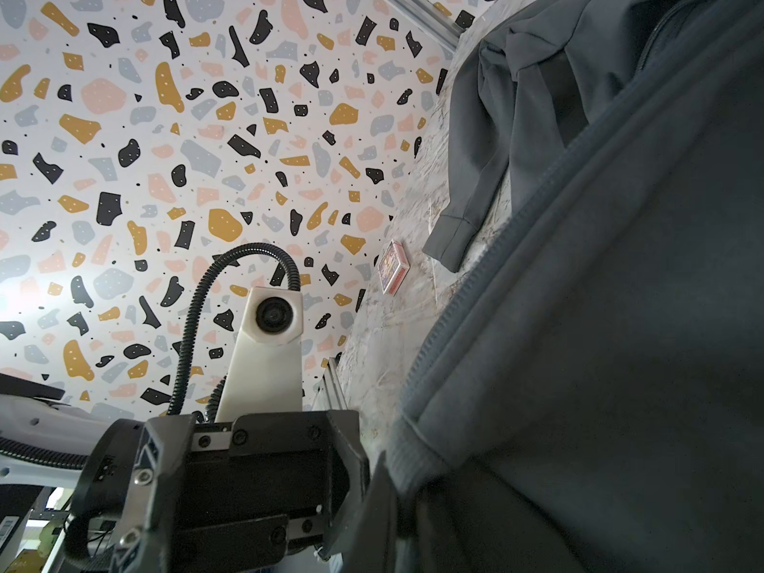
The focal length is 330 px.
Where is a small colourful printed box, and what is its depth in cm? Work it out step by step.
Position in the image: (395, 266)
Opposite edges: (381, 286), (403, 248)
Apparent span = sqrt((403 - 381)^2 + (286 - 248)^2) = 44 px
Actual span: about 6.9 cm
Distance from the camera = focal length * actual span / apparent span = 330 * 6.9 / 44 = 51.8 cm
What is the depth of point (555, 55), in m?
0.289
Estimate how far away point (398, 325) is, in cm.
48.0
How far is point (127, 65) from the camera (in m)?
0.558
